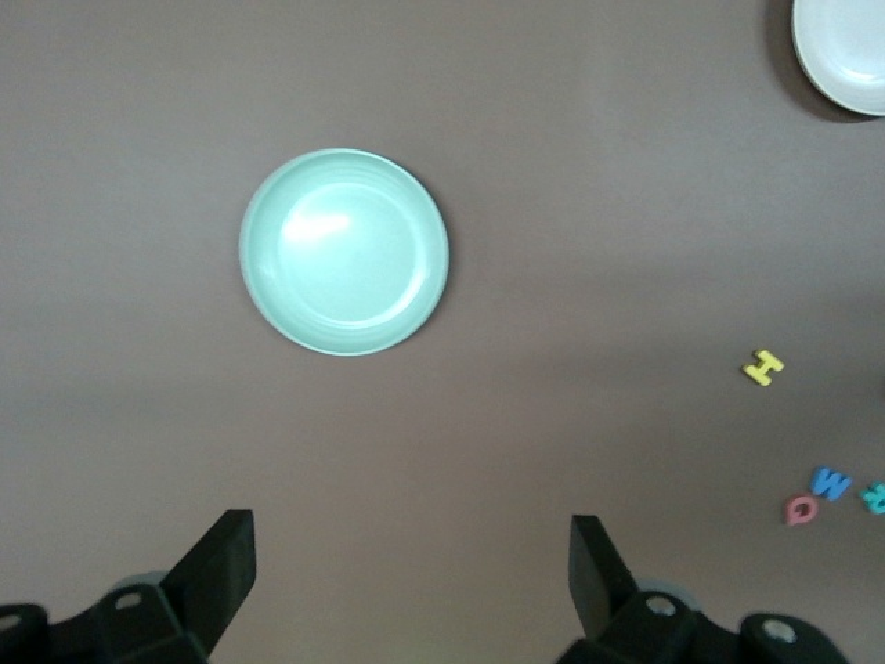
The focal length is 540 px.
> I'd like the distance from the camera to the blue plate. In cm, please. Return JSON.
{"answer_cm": 54.1}
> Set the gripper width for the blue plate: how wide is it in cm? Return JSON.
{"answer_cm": 20.3}
